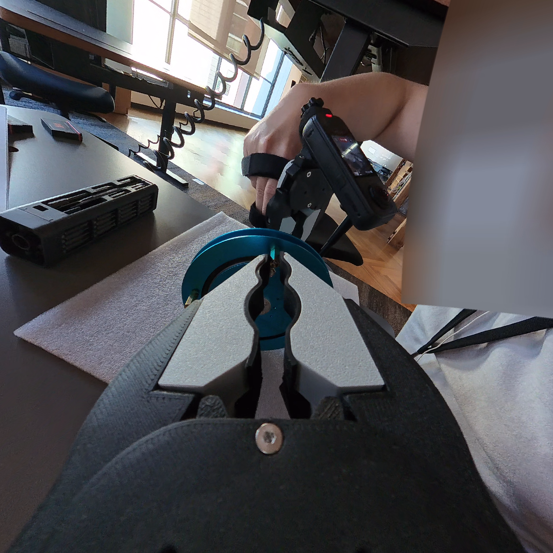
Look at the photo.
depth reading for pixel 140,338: 7.5 in
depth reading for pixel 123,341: 7.2 in
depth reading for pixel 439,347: 11.6 in
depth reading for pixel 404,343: 14.5 in
